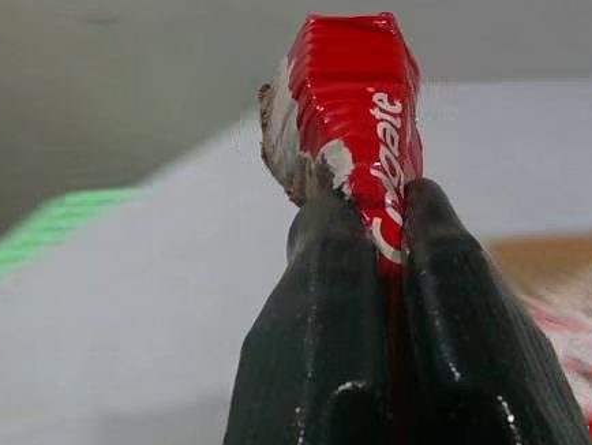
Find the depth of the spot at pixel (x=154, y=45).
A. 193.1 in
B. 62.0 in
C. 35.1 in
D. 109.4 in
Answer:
C.
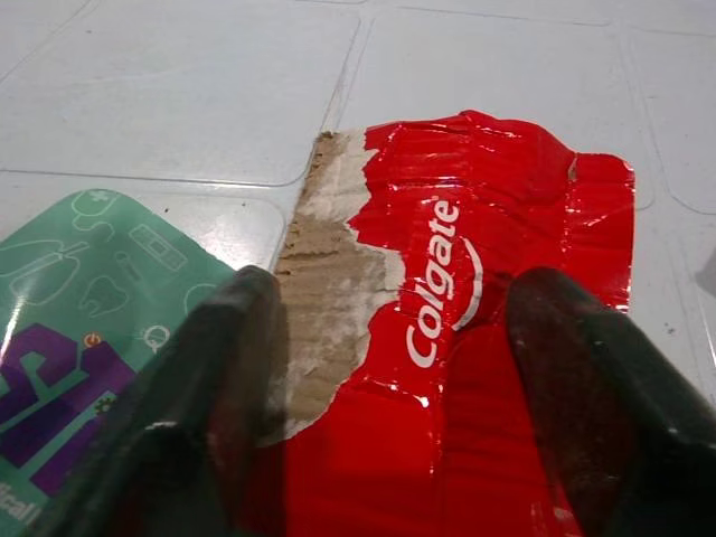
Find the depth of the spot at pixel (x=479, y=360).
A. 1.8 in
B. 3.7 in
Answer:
B.
